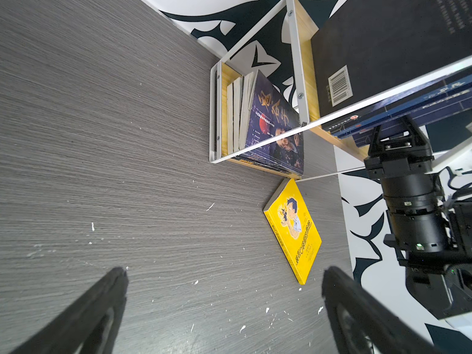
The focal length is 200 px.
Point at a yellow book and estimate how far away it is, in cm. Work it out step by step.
Pixel: (286, 212)
Edge pixels: (276, 190), (311, 266)
Span in the image = √((311 - 276)² + (266 - 190)²) = 84 px
Real span ≈ 21.6 cm
Distance from the camera = focal length · real span / span in the image = 200 · 21.6 / 84 = 51.4 cm
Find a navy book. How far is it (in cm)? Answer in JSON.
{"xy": [395, 34], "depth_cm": 21.1}
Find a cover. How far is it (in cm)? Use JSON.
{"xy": [274, 118], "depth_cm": 43.1}
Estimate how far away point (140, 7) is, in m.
0.37
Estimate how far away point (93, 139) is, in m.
0.27
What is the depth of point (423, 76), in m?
0.17
